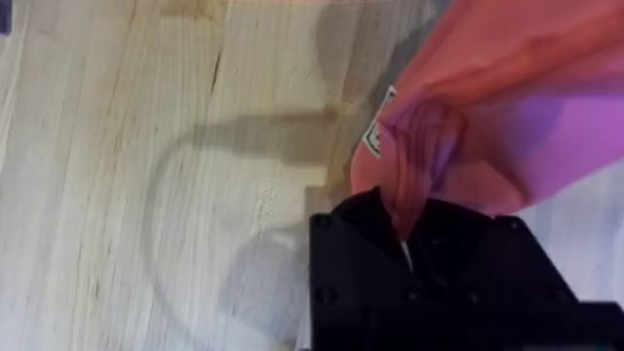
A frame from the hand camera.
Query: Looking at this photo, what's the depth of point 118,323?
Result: 24.9 centimeters
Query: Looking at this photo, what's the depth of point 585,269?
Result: 24.7 centimeters
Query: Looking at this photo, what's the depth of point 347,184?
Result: 24.8 centimeters
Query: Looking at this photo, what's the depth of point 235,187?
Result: 24.9 centimeters
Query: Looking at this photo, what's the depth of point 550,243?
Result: 24.7 centimeters
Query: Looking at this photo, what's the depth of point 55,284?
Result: 25.0 centimeters
